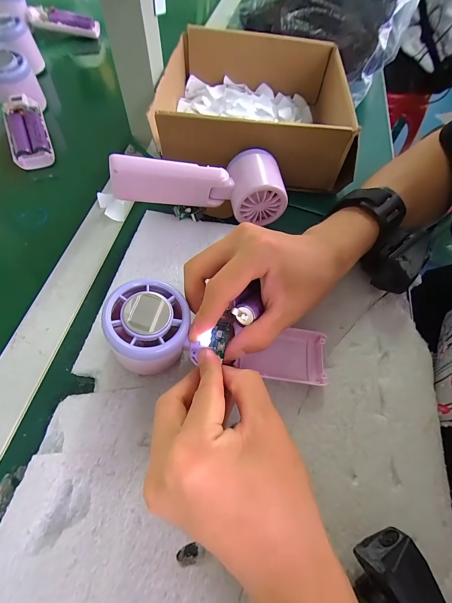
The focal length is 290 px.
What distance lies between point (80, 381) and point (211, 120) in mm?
260

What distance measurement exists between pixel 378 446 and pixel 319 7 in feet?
1.763

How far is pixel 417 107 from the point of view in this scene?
3.779 feet

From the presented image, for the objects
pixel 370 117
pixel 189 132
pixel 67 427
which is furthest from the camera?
pixel 370 117

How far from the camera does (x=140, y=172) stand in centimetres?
25.6

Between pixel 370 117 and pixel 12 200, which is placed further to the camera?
pixel 12 200

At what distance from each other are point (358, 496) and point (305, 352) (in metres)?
0.102

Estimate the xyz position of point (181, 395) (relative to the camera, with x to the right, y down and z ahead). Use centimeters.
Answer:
(-2.7, 5.7, 17.2)

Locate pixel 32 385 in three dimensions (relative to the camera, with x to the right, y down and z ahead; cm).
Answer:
(-15.1, 6.6, 22.5)

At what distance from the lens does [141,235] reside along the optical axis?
11.40 inches

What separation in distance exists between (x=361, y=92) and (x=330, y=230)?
317 millimetres

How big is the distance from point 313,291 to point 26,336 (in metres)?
0.236

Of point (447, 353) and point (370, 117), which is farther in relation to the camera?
point (370, 117)

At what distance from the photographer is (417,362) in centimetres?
23.5

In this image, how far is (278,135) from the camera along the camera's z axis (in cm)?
29.0

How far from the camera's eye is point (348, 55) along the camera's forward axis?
0.395 meters

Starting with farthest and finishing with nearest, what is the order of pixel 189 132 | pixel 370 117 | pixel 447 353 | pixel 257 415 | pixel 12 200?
1. pixel 12 200
2. pixel 370 117
3. pixel 189 132
4. pixel 447 353
5. pixel 257 415

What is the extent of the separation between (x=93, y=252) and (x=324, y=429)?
26.2 cm

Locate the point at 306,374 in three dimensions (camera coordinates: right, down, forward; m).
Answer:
(0.063, 0.057, 0.223)

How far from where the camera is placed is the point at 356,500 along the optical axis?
0.607 feet

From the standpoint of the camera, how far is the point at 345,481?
0.624ft

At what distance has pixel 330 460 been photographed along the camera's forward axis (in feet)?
0.644
